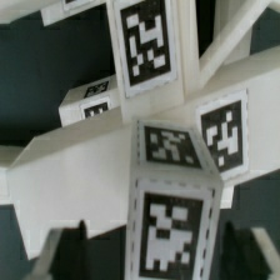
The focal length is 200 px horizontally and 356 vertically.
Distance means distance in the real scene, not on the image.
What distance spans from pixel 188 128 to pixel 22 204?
89 mm

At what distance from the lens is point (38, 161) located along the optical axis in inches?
4.02

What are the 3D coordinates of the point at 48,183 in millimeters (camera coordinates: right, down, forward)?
(-49, 13, 104)

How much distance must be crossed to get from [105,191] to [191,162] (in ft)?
0.163

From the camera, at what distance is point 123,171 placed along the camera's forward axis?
103mm

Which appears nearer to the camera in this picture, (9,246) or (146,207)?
(146,207)

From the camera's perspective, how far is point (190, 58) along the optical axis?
103 mm

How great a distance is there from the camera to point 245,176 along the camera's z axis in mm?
108

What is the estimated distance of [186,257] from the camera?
77mm

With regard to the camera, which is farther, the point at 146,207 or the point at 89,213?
the point at 89,213

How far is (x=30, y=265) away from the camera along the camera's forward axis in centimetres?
22.7

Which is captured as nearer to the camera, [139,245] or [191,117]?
[139,245]

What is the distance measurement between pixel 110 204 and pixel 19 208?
48mm

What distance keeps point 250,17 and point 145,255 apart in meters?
0.084

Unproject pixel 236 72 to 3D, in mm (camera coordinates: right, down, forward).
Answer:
(51, -20, 107)

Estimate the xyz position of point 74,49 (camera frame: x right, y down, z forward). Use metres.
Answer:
(-0.064, -0.047, 0.187)

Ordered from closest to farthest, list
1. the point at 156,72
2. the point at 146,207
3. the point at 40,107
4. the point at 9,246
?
the point at 146,207
the point at 156,72
the point at 40,107
the point at 9,246

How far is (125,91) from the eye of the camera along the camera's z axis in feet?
0.322

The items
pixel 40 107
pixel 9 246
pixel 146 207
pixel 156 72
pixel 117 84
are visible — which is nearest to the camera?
pixel 146 207

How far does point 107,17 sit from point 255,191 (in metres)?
0.187

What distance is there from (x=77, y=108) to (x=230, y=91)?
119mm

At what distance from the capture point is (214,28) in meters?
0.169

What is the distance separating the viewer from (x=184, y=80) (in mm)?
103
